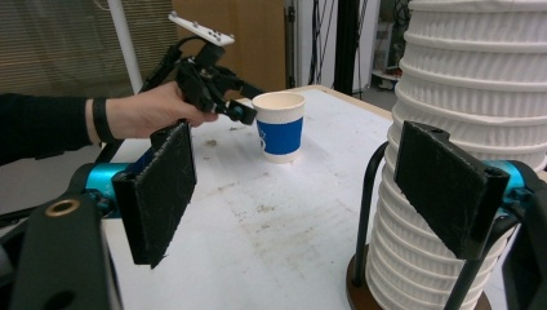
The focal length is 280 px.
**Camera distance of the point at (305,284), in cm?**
24.8 cm.

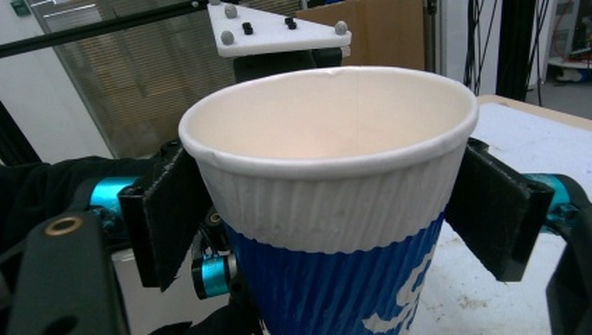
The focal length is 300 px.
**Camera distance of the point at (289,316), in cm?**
7.9 cm.

